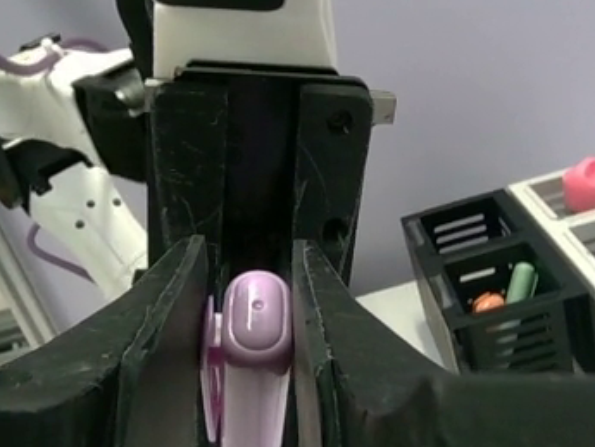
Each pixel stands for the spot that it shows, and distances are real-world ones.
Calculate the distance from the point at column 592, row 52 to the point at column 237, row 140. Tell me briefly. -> That's roughly 68.1 cm.
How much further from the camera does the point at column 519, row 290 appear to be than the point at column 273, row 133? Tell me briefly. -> I'd say 37.5 cm.
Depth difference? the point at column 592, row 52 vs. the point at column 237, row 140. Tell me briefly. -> 55.9 cm more distance.
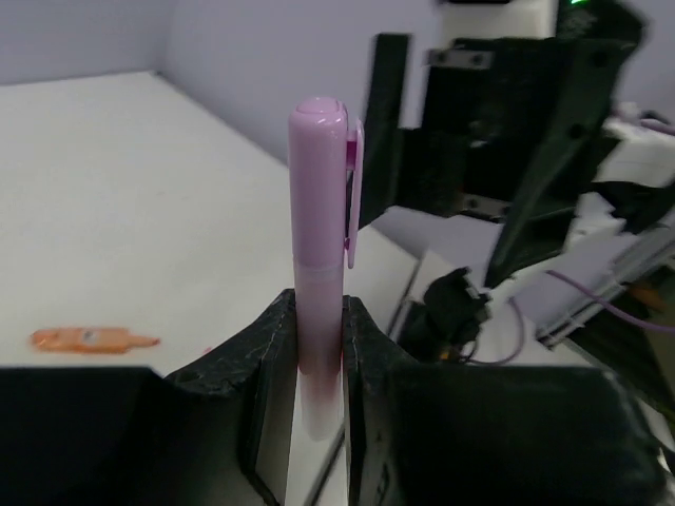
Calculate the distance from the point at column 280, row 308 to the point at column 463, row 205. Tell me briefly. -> That's roughly 16.7 cm.
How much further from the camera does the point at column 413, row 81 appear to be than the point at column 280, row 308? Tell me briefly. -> I'd say 60.7 cm.
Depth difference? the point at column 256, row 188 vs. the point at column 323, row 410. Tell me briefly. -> 61.1 cm more distance.
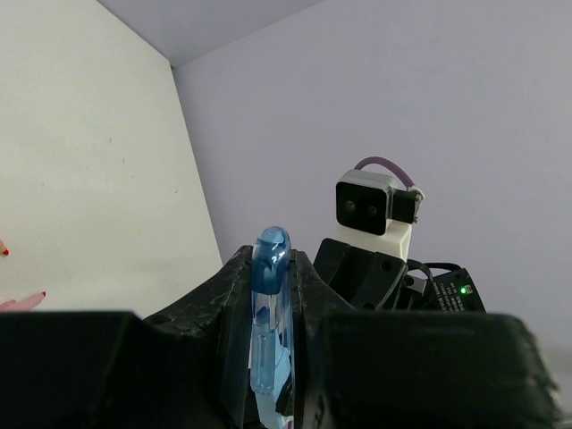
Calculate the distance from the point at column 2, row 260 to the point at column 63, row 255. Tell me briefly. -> That's roughly 7.0 cm.
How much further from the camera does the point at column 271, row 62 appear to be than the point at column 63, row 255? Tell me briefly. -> I'd say 43.9 cm.
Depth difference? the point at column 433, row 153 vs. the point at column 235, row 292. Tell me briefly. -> 64.2 cm more distance.
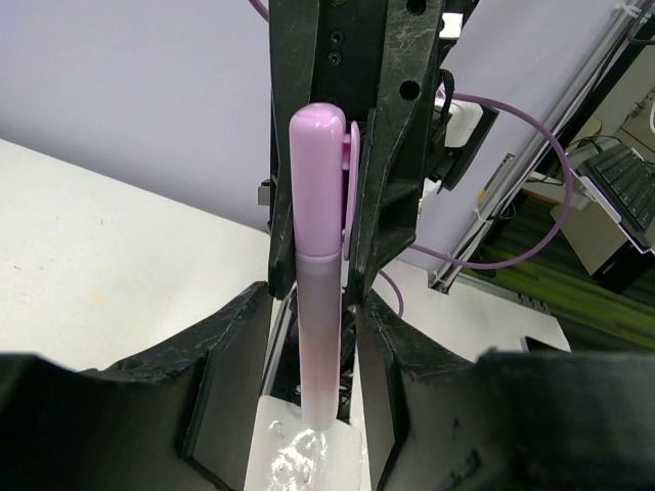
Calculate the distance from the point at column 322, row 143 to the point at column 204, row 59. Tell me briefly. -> That's roughly 65.8 cm.
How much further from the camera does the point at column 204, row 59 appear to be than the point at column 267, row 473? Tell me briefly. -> I'd say 19.9 cm.
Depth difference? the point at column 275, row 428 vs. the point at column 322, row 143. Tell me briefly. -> 40.1 cm more distance.
